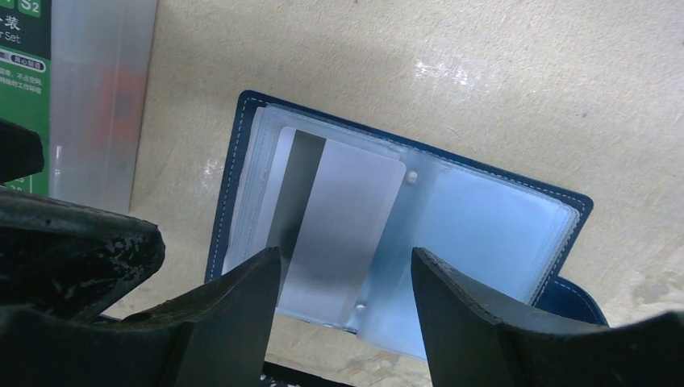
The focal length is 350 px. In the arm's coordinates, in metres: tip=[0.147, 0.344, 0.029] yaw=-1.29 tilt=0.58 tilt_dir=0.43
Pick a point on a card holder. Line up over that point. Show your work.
Card holder: at (345, 193)
Where the gripper would land: (346, 251)
Error right in the picture ≈ 0.000 m
Error up in the picture ≈ 0.027 m
Picture right, in the arm's axes = (cos(yaw), sin(yaw)) = (cos(-1.29), sin(-1.29)) = (0.277, -0.961)
Picture up, in the arm's axes = (-sin(yaw), cos(yaw)) = (0.961, 0.277)
Move = error right × picture right + error up × picture up = 0.000 × (0.277, -0.961) + 0.027 × (0.961, 0.277) = (0.026, 0.007) m
Target = tip + move = (0.147, 0.344) + (0.026, 0.007) = (0.173, 0.351) m
Length of the move = √(0.026² + 0.007²) = 0.027 m
Already lined up (within 0.02 m)? 0.027 ≥ 0.02, so no
